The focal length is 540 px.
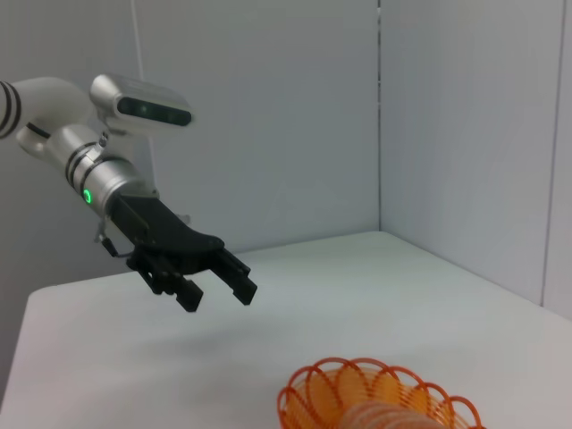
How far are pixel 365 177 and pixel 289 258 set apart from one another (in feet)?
0.713

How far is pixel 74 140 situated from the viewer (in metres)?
0.509

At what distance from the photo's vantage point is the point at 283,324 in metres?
0.649

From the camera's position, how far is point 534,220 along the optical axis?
63.7 centimetres

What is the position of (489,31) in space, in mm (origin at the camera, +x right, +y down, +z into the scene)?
(239, -223, 663)

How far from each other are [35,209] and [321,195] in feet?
1.931

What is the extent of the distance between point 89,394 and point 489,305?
1.512 ft

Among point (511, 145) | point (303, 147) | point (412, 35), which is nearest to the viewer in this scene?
point (511, 145)

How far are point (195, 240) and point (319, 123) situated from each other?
1.682ft

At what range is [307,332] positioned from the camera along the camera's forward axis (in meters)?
0.625

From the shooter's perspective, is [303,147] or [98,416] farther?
[303,147]

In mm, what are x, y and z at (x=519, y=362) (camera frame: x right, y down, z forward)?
(224, 144, 536)

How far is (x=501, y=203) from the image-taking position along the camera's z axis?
0.684m

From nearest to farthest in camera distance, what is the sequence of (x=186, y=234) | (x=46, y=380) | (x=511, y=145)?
(x=186, y=234)
(x=46, y=380)
(x=511, y=145)

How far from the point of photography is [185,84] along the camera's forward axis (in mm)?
836

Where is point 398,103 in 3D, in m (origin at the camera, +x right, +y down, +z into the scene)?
(0.173, -0.183, 0.883)

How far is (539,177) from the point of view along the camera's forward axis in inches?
24.39

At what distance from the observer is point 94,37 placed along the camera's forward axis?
3.403 ft

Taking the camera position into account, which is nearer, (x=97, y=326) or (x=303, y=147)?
(x=97, y=326)

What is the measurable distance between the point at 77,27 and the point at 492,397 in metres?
0.945

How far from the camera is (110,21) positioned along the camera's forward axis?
1038 millimetres

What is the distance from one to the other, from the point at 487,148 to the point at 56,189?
83.5cm

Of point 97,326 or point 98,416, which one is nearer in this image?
point 98,416
